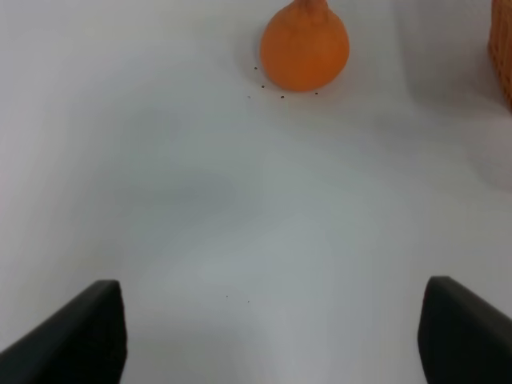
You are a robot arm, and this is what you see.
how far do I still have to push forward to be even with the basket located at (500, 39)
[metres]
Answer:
0.373 m
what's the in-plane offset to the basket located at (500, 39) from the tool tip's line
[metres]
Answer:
0.223 m right, 0.030 m up
